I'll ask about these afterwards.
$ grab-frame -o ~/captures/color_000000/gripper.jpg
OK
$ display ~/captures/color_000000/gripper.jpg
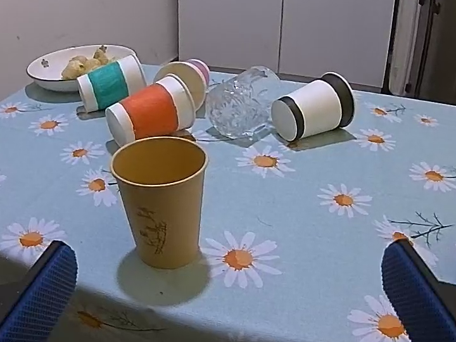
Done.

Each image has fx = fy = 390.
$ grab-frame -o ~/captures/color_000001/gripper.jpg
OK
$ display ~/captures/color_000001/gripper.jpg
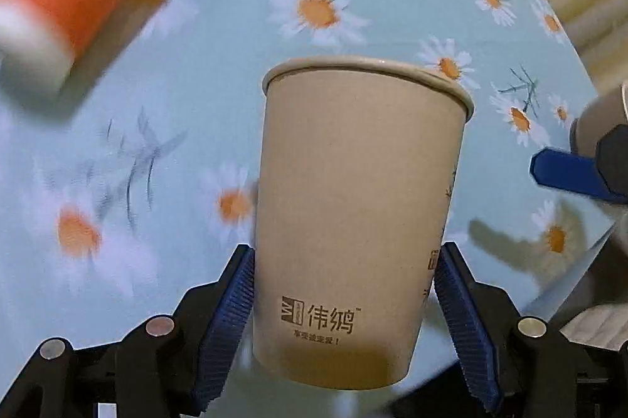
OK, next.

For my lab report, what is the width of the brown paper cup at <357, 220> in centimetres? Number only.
5.4

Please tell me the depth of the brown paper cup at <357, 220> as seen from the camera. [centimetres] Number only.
9.5

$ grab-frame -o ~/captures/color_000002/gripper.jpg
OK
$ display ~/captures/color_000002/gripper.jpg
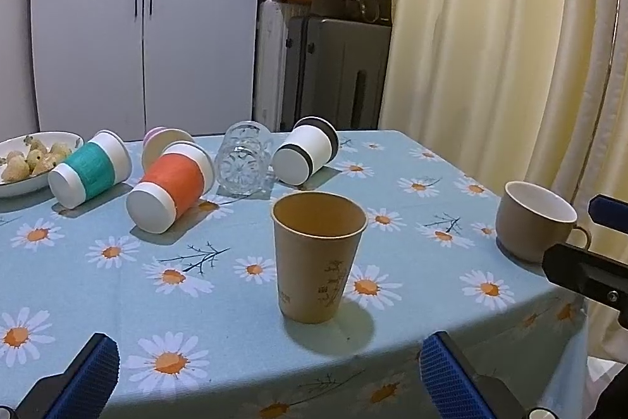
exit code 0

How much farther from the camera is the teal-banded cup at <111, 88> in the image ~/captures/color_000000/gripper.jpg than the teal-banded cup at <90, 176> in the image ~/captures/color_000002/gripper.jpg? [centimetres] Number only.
10.6

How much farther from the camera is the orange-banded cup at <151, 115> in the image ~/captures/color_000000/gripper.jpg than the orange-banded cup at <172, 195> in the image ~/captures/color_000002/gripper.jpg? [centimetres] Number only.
5.9

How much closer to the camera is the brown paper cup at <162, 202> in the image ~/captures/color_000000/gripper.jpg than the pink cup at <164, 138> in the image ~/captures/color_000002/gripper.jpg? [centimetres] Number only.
20.9

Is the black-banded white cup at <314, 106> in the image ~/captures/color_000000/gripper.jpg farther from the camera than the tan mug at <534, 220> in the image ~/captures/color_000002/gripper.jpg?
Yes

